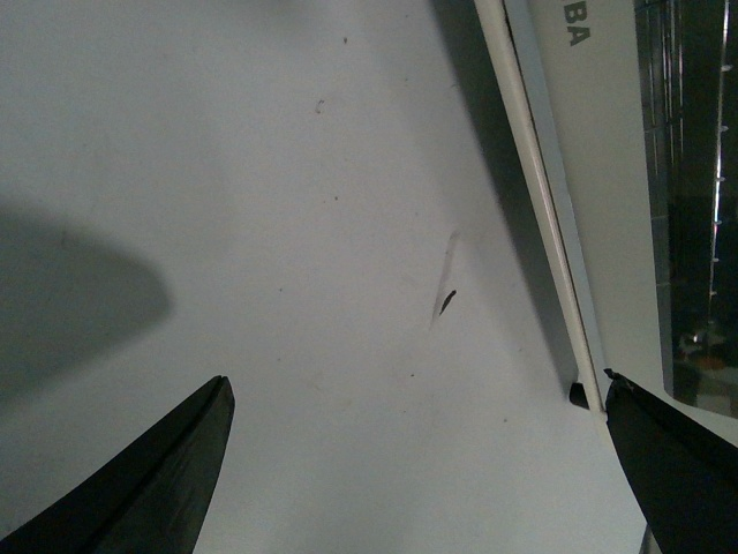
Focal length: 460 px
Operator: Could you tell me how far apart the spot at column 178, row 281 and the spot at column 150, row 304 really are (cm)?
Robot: 0.8 centimetres
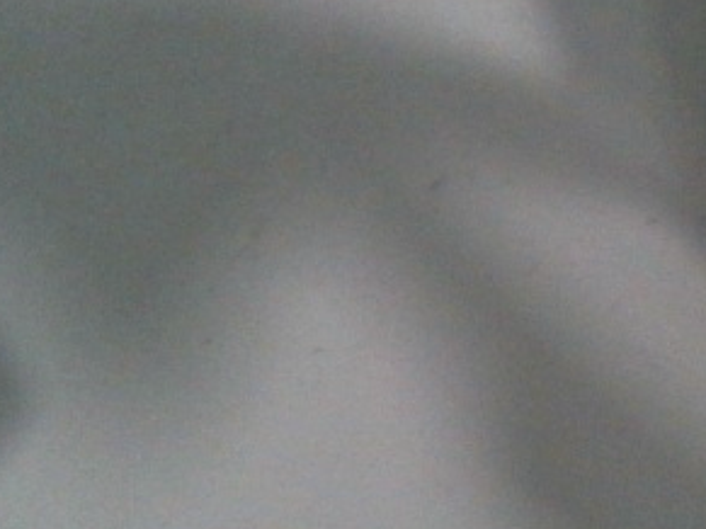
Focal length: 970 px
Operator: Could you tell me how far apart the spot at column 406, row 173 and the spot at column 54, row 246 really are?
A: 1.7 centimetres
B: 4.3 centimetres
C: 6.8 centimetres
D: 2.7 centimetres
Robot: C
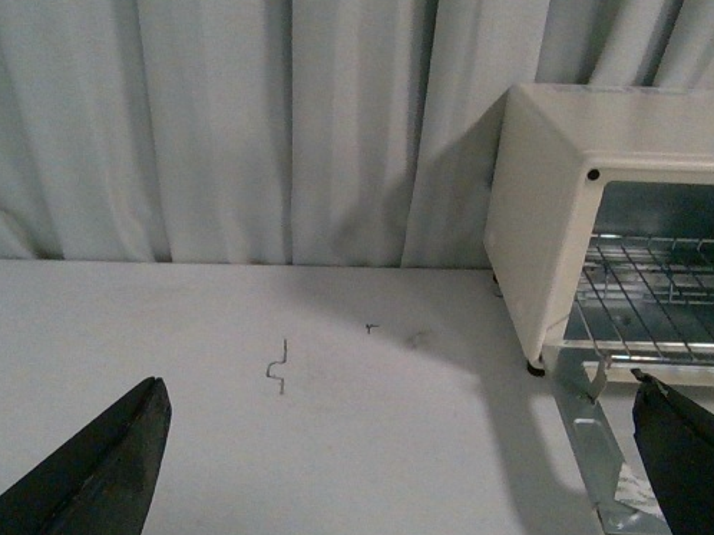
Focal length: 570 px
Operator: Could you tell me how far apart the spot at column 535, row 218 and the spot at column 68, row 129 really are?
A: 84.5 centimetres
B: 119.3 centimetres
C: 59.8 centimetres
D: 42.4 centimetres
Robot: D
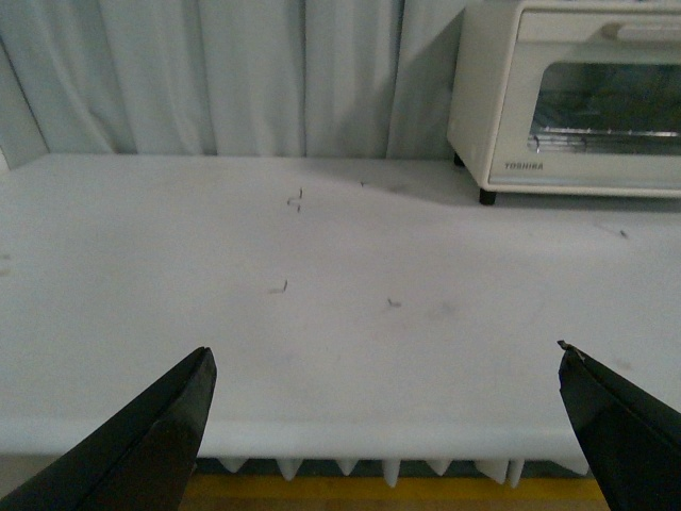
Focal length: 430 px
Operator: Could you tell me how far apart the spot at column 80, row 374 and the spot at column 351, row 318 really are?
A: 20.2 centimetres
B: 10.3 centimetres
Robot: A
